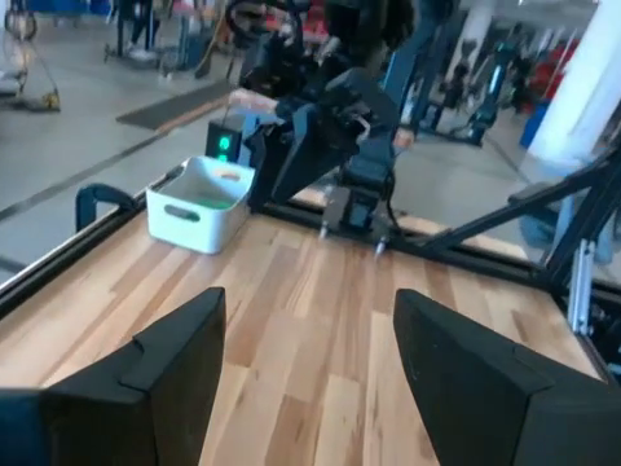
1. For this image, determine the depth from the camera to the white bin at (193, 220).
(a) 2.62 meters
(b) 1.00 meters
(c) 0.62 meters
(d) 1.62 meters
c
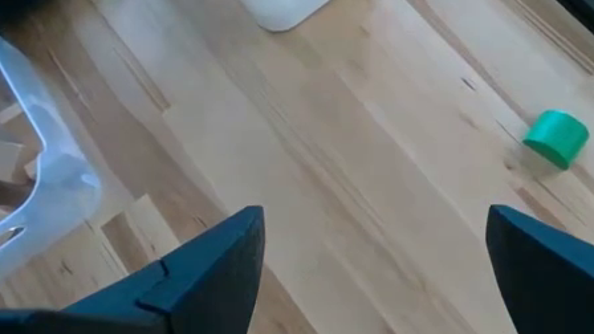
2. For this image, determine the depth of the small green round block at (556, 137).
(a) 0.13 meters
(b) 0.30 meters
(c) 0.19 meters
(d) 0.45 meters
b
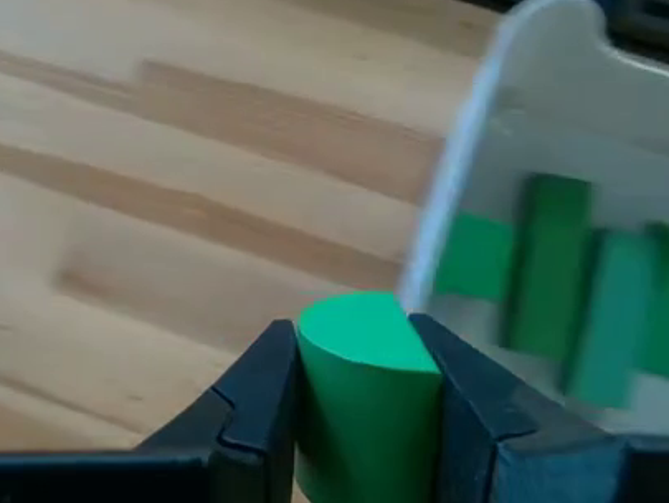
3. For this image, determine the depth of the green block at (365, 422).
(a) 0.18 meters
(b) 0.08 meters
b
